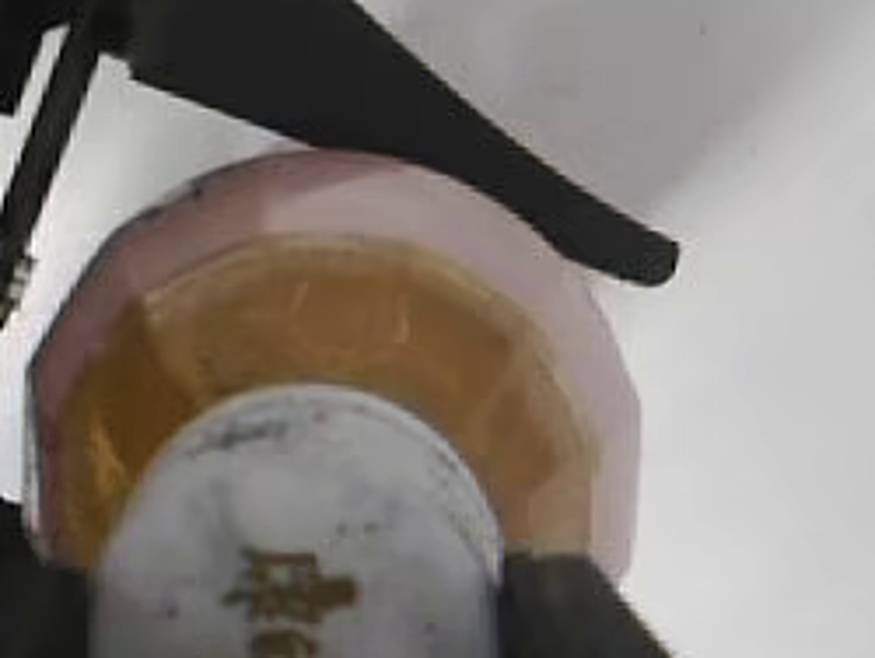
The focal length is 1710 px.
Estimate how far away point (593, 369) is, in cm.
16.1
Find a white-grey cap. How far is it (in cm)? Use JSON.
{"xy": [302, 554], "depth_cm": 11.1}
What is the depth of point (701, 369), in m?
0.327
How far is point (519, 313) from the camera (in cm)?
15.6
